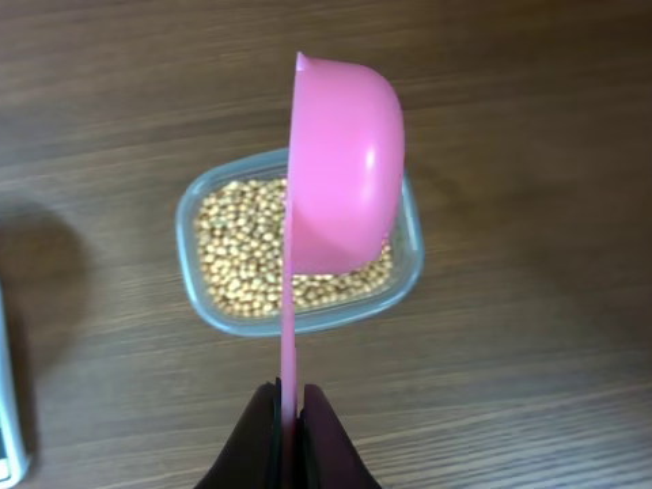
Let me know the depth of the point at (359, 27). I need it in cm. approximately 38.9 cm
Find the depth of the point at (586, 270). I need it in cm. approximately 38.3 cm
depth of the point at (49, 86)
I need it in cm. approximately 35.9 cm
So how far away from us is the point at (200, 405) in this picture, in cm? approximately 34.3 cm
Estimate the camera's range to the point at (4, 440). I need it in cm. approximately 30.9 cm
What depth would a depth sensor at the camera report for the point at (560, 205), in cm? approximately 38.7 cm
how far is it the point at (200, 405) to the point at (586, 270)
I need it in cm. approximately 33.5 cm
Could you estimate how far the point at (72, 356) is from the camera, in cm? approximately 33.8 cm
